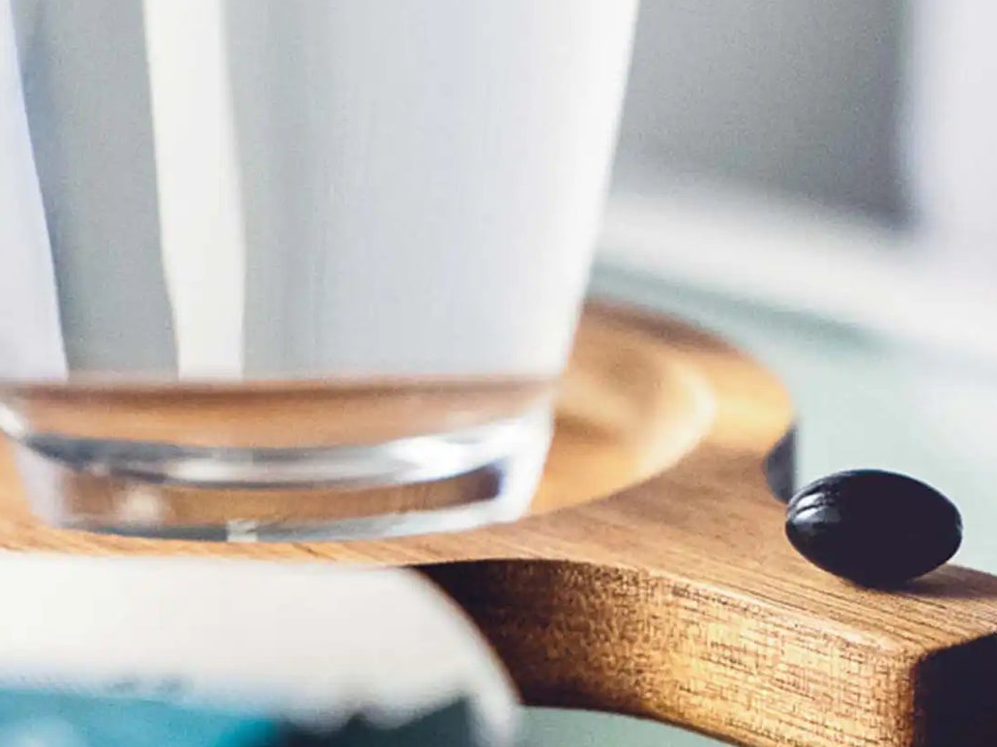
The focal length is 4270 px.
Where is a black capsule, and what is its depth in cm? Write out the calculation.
Pixel: (872, 526)
Opposite edges: (786, 518), (959, 535)
Size in the image = √((959 − 786)² + (535 − 518)²) = 174 px
Physical size ≈ 1.7 cm
Distance from the camera = focal length × physical size / size in the image = 4270 × 1.7 / 174 = 41.7 cm
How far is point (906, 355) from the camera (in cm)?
53.1
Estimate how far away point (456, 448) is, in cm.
44.6
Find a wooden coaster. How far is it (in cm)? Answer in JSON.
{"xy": [538, 586], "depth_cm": 41.5}
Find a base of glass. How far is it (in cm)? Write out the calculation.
Pixel: (287, 482)
Opposite edges: (28, 490), (540, 474)
Size in the image = √((540 − 28)² + (490 − 474)²) = 512 px
Physical size ≈ 5.3 cm
Distance from the camera = focal length × physical size / size in the image = 4270 × 5.3 / 512 = 44.2 cm
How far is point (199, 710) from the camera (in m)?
0.34
